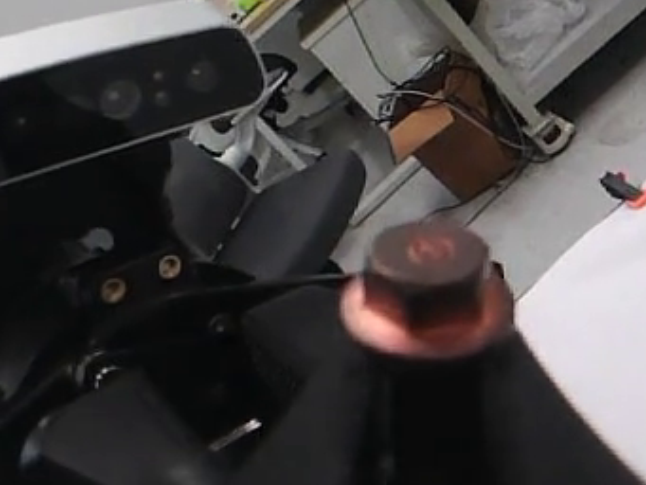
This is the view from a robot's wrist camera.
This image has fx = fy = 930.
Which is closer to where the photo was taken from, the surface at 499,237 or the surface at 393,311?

surface at 393,311

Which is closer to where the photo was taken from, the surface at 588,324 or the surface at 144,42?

surface at 144,42

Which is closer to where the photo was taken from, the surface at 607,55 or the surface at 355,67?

surface at 607,55

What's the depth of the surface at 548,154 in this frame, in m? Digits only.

2.48

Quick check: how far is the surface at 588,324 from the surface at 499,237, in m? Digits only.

1.76

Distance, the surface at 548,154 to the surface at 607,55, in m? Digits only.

0.39

